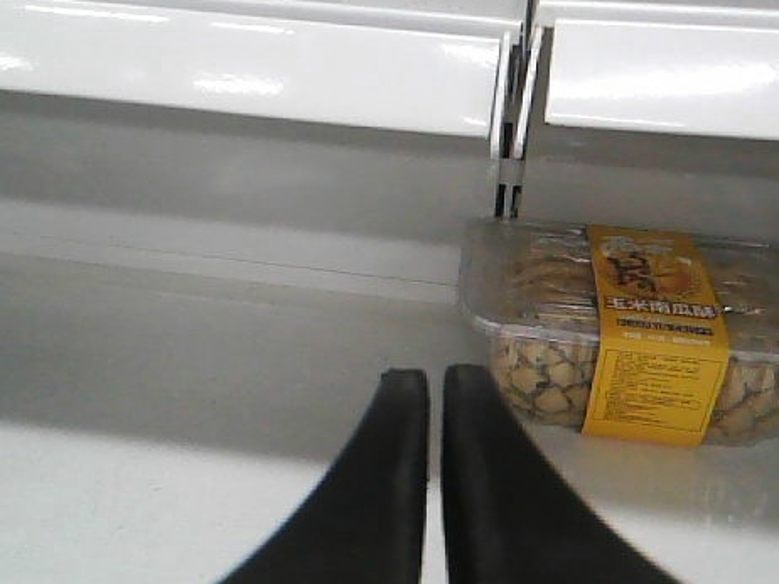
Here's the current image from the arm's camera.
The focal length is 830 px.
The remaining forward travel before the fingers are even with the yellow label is 32 cm.
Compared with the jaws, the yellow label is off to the right.
